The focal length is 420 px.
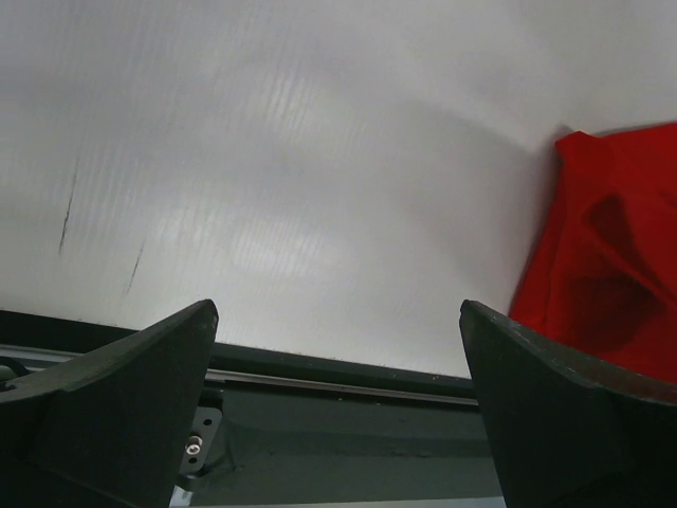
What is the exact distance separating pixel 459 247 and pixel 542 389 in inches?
9.61

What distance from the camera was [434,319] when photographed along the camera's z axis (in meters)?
0.352

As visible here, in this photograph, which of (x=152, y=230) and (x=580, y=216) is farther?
(x=580, y=216)

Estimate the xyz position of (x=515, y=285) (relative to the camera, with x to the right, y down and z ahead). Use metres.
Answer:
(0.154, 0.022, 0.365)

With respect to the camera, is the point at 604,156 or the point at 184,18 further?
the point at 604,156

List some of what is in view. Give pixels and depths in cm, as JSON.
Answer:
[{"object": "red t-shirt", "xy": [614, 254], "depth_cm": 30.4}]

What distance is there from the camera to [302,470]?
37.4 cm

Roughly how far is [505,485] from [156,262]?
0.221 metres

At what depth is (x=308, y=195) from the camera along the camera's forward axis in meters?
0.267

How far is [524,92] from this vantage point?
0.285m

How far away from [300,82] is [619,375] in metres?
0.212

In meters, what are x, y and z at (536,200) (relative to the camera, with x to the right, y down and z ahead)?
(0.156, -0.048, 0.331)

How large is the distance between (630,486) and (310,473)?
14.21 inches

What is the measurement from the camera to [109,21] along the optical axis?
19.6 centimetres

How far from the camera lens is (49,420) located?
65 millimetres

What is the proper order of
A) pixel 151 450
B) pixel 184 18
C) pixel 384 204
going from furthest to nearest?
pixel 384 204 → pixel 184 18 → pixel 151 450

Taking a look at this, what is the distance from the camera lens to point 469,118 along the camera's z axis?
279mm

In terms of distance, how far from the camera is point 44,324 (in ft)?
0.819
